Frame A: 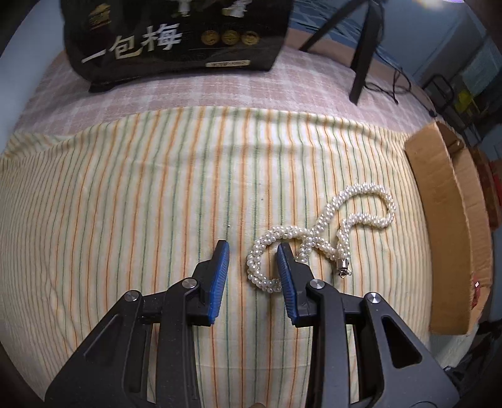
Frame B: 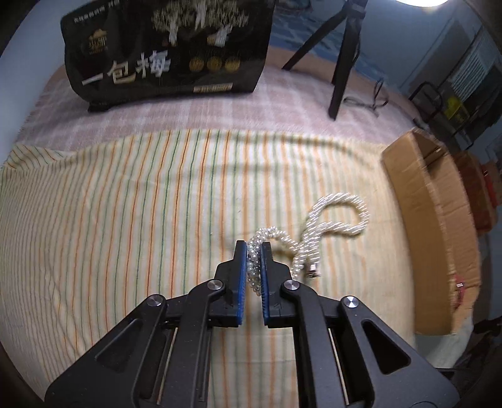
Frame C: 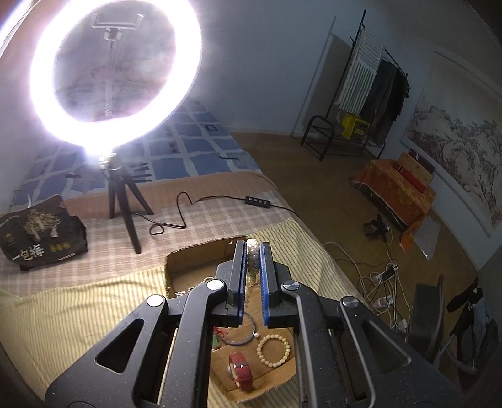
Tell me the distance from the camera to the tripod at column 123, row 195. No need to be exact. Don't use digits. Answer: thirty centimetres
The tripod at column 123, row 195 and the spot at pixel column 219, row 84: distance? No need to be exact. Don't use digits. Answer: one hundred forty-eight centimetres
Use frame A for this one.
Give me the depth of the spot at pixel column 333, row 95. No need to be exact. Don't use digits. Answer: twenty centimetres
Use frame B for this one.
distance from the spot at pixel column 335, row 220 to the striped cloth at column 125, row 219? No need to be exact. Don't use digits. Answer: eighteen centimetres
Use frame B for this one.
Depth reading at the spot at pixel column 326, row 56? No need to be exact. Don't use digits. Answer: forty centimetres
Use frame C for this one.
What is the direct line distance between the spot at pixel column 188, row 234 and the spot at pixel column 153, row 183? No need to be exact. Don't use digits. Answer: twenty-one centimetres
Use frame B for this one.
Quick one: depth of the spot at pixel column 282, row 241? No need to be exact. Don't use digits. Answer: fourteen centimetres
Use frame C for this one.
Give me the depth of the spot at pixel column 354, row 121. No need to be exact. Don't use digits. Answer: one hundred seventy-seven centimetres
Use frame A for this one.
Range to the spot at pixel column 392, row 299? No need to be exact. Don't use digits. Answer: twelve centimetres
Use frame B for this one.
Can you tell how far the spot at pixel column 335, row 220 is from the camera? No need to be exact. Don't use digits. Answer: seventeen centimetres
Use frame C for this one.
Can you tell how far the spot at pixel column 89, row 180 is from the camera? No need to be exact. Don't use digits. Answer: forty-four centimetres
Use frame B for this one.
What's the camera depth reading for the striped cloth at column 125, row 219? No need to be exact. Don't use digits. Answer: thirteen centimetres
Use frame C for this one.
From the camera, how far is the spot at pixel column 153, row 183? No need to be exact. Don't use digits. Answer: fifty centimetres
